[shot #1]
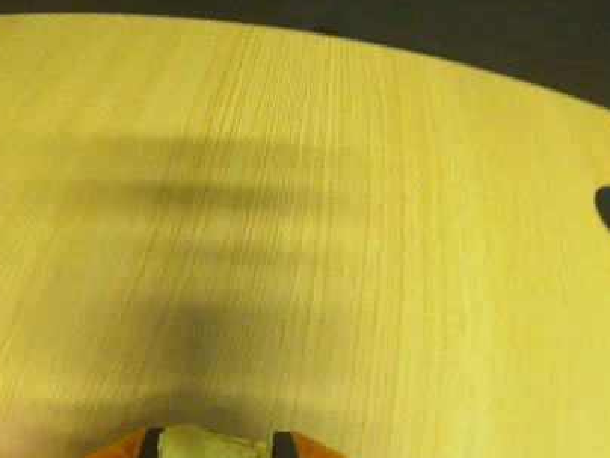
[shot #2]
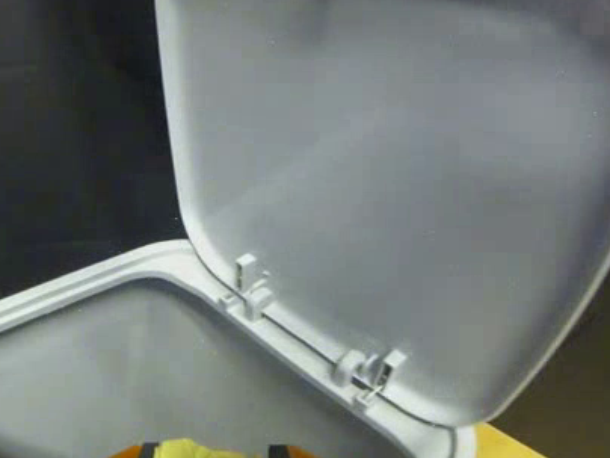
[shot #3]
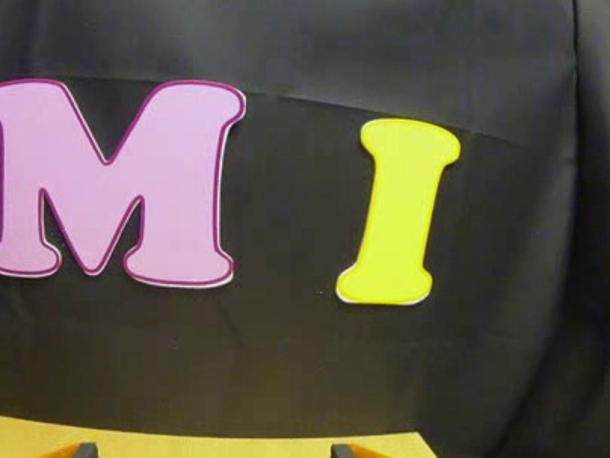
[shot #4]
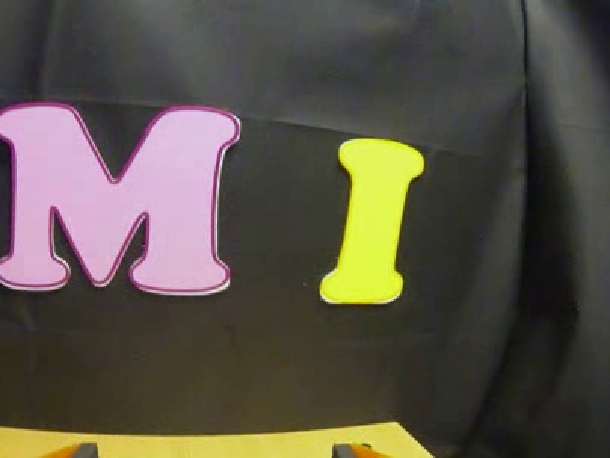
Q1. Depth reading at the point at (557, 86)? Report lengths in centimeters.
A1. 90.9 cm.

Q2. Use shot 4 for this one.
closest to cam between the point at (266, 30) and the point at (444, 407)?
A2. The point at (266, 30).

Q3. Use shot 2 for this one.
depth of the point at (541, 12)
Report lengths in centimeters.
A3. 11.9 cm.

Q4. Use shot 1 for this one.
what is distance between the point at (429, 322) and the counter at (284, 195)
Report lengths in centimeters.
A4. 9.8 cm.

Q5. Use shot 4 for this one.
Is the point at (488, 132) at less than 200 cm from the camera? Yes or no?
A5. Yes.

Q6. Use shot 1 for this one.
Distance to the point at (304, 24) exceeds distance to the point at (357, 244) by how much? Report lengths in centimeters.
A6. 12.2 cm.

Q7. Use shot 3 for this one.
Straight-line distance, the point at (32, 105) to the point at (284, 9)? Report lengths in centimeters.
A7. 39.6 cm.

